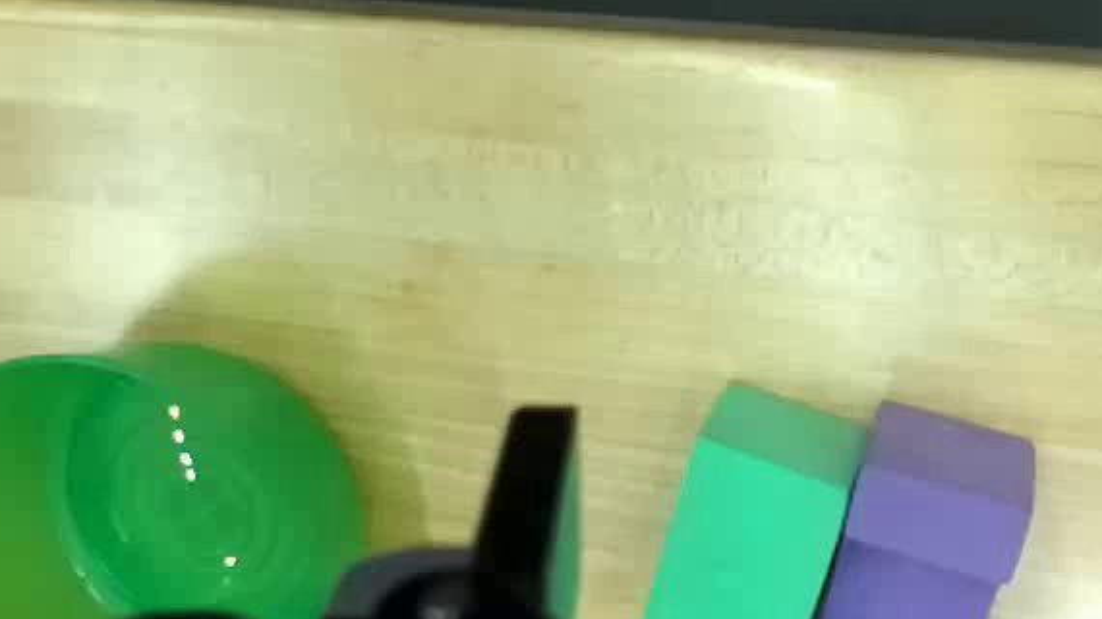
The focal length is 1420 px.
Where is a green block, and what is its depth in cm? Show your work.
Location: (776, 451)
Edge pixels: (672, 526), (824, 577)
Apparent size = √((824 - 672)² + (577 - 526)²) = 160 px
Actual size ≈ 3.5 cm
Distance = focal length × actual size / apparent size = 1420 × 3.5 / 160 = 31.1 cm
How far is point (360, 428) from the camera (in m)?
0.38
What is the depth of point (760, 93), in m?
0.32
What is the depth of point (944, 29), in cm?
126.5
